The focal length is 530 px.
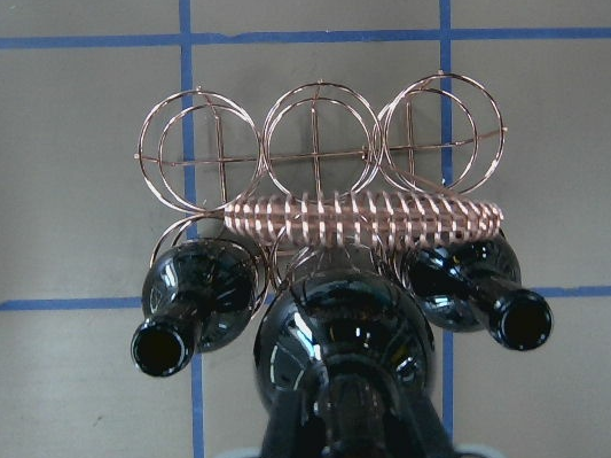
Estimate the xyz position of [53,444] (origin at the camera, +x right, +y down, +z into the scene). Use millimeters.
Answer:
(-241, 206, 510)

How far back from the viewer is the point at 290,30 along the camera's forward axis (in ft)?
1.58

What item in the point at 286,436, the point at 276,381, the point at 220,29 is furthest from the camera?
the point at 220,29

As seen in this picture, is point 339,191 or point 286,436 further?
point 339,191

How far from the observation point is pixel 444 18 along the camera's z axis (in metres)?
0.48

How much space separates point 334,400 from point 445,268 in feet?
0.66

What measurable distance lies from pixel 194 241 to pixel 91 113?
0.736ft

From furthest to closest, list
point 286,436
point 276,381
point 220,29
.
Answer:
1. point 220,29
2. point 276,381
3. point 286,436

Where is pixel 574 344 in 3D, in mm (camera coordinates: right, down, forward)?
(259, 111, 505)

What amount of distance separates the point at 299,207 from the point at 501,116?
0.37 meters

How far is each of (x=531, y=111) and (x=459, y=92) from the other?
2.77 inches

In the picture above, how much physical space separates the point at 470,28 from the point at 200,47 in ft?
0.82

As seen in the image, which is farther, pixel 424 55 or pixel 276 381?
pixel 424 55

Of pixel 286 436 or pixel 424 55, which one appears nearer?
pixel 286 436

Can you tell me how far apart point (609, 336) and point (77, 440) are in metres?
0.52

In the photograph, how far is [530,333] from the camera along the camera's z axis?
0.801 feet

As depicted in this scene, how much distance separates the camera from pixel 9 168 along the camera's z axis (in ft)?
1.61

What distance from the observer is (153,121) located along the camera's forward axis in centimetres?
48.8

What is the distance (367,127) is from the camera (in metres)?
0.48

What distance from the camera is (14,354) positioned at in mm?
503

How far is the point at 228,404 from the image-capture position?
508 millimetres

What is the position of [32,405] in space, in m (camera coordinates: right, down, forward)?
(-0.259, 0.168, 0.507)

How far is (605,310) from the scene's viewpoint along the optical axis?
502 mm
